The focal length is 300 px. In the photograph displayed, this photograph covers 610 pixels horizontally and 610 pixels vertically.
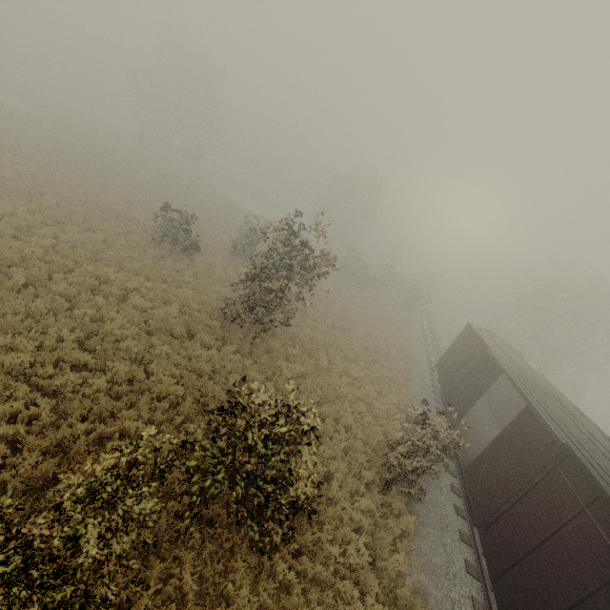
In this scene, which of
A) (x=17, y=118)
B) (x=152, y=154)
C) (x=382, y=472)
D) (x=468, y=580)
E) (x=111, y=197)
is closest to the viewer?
(x=468, y=580)

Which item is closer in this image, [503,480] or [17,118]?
[503,480]

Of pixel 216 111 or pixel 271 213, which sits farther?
pixel 271 213

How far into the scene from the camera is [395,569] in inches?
327

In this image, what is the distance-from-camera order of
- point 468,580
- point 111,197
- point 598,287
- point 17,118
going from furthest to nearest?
point 598,287 > point 17,118 > point 111,197 > point 468,580

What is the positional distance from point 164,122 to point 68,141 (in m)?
19.1

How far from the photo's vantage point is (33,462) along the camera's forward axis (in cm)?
632

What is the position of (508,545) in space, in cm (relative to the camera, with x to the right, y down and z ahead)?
(517, 612, 775)

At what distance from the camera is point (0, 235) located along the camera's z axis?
13.0 meters

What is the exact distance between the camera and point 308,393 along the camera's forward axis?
13.6 m

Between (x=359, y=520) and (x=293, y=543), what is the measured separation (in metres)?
2.83

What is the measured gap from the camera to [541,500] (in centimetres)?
763

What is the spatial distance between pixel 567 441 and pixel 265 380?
32.3ft

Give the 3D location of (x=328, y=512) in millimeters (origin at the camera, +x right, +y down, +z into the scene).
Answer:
(671, 5953, 8758)

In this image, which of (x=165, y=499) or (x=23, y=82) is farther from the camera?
(x=23, y=82)

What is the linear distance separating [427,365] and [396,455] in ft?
47.8

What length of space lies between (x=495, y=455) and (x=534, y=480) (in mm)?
1988

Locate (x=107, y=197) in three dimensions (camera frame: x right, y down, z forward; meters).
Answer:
(-14.25, -7.72, 21.97)

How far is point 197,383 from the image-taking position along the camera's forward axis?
10555mm

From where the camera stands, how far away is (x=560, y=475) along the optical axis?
24.7ft
